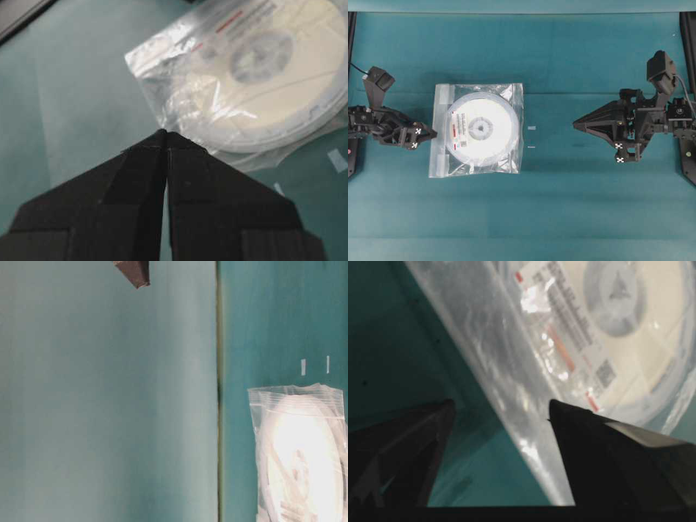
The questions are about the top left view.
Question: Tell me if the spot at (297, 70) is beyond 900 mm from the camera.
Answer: no

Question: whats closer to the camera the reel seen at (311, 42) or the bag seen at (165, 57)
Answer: the reel

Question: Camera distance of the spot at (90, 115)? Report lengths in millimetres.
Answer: 502 mm

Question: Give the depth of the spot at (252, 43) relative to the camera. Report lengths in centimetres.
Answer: 42.4 cm

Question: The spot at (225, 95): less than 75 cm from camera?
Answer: yes

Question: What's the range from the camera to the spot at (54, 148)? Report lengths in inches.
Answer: 20.0 in

